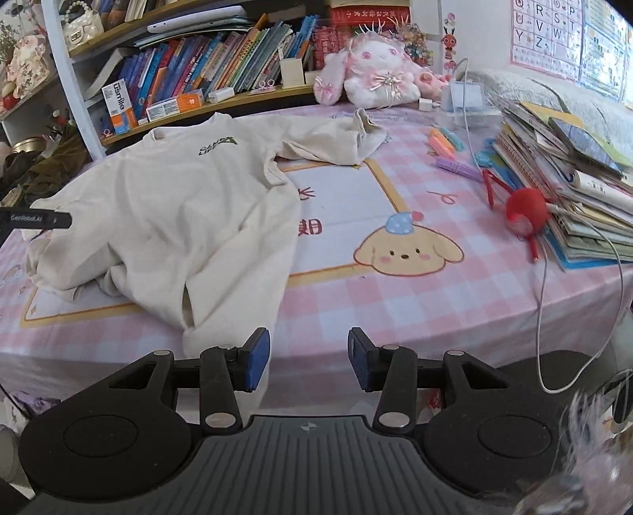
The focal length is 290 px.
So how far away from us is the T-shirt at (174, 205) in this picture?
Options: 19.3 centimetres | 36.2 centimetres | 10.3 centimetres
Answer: 36.2 centimetres
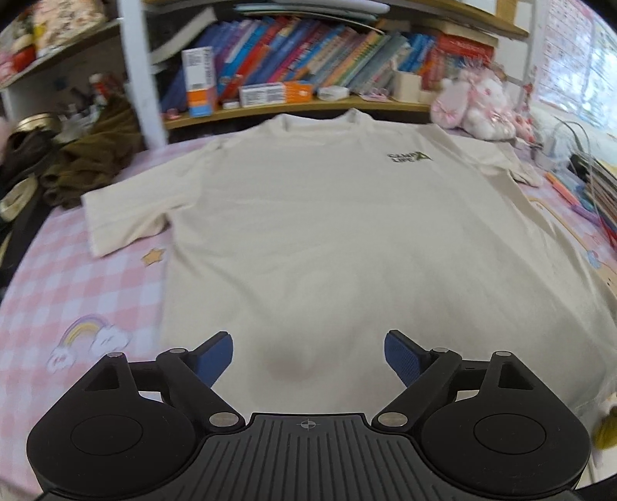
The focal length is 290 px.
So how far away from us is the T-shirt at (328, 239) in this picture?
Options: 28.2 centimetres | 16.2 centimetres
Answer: 28.2 centimetres
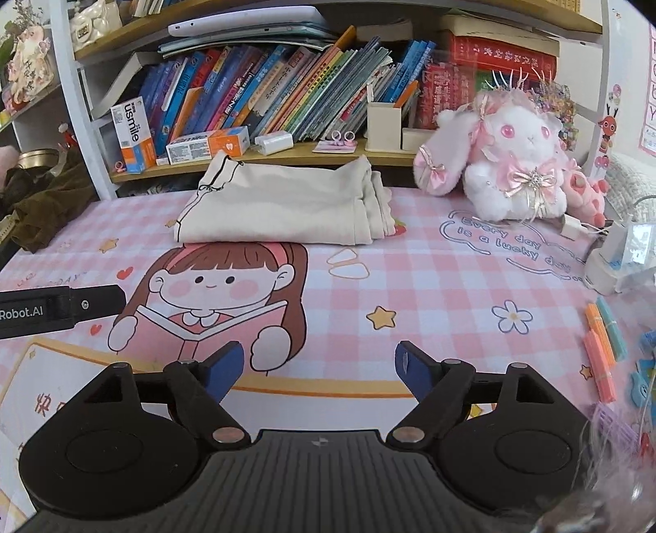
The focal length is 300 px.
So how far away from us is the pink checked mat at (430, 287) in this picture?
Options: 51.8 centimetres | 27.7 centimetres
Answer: 27.7 centimetres
